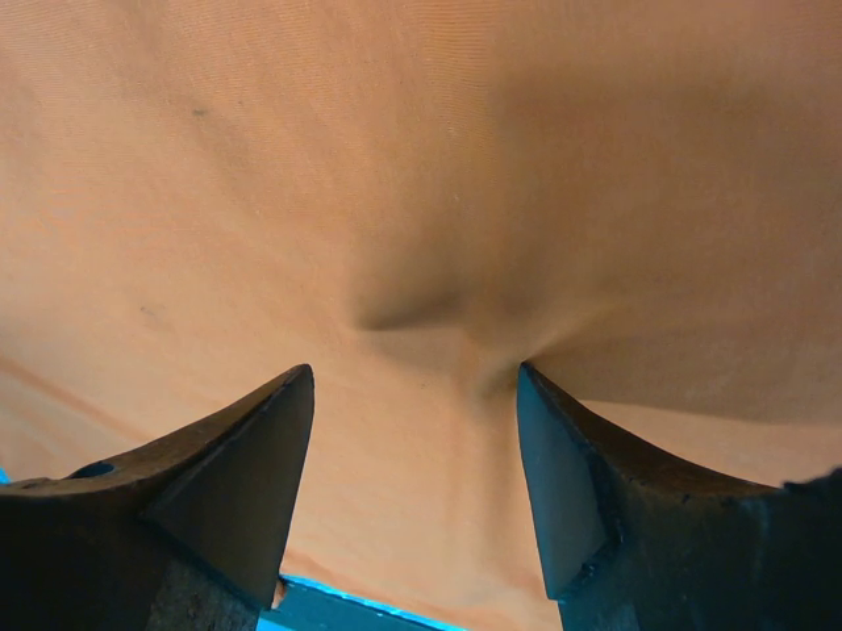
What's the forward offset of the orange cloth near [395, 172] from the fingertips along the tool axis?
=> That'd be 2.0 cm.
